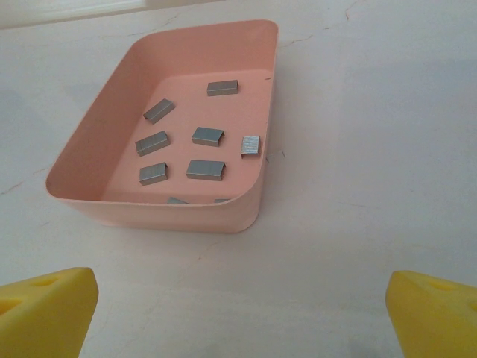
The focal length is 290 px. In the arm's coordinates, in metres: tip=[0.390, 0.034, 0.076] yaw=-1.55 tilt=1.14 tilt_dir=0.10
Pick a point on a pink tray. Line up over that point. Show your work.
Pink tray: pixel (171, 65)
Going straight down, the gripper lands at: (263, 326)
Offset right in the picture ~ -0.075 m
Offset up in the picture ~ 0.226 m
Picture right, in the arm's axes = (cos(yaw), sin(yaw)) = (cos(-1.55), sin(-1.55)) = (0.021, -1.000)
Picture up, in the arm's axes = (-sin(yaw), cos(yaw)) = (1.000, 0.021)
Move = offset right * picture right + offset up * picture up = -0.075 * (0.021, -1.000) + 0.226 * (1.000, 0.021) = (0.224, 0.080) m
New position = tip + move = (0.390, 0.034) + (0.224, 0.080) = (0.614, 0.114) m
Distance to move = sqrt(0.224**2 + 0.080**2) = 0.238 m
Lined up to begin with (within 0.02 m)? 0.238 >= 0.02, so no
